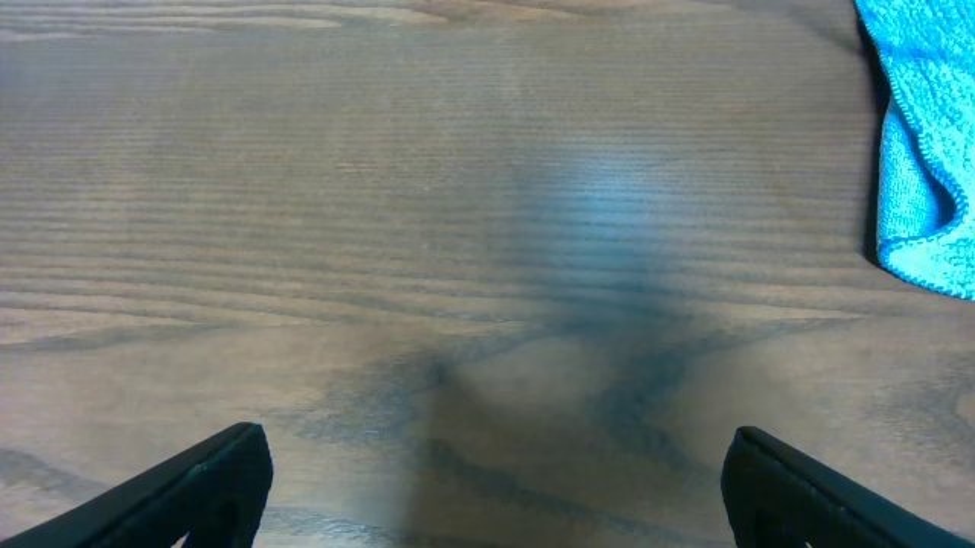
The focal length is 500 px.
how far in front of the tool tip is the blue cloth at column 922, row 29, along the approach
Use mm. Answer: 205 millimetres or so.
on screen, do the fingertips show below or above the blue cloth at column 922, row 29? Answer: In the image, the fingertips are below the blue cloth at column 922, row 29.
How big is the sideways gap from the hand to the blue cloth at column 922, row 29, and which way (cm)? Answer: That's 21.7 centimetres to the right.
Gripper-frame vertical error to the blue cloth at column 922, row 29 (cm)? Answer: The gripper should go 7.4 centimetres up.
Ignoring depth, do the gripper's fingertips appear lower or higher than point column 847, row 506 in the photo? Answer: In the photo, the gripper's fingertips appear higher than point column 847, row 506.
